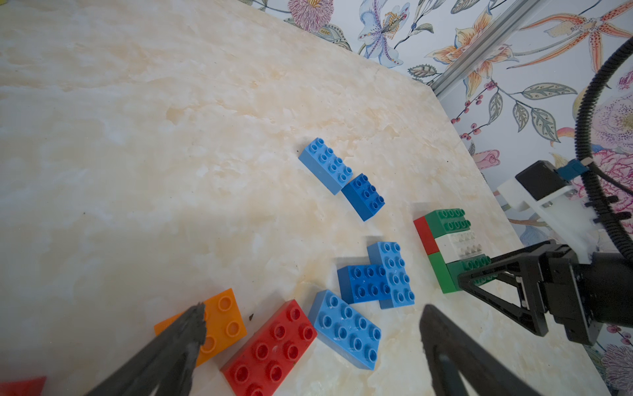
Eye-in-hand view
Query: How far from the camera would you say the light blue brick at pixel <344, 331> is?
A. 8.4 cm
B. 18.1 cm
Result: B.
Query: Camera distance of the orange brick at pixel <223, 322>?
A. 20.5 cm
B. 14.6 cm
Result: B.
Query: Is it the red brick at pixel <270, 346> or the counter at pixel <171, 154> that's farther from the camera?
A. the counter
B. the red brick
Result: A.
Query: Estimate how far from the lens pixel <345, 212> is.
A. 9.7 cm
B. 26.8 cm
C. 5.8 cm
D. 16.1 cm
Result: B.
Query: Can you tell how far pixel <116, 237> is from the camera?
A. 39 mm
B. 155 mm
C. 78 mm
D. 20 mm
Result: B.
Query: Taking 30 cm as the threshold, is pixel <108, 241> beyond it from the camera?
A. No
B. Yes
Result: A.
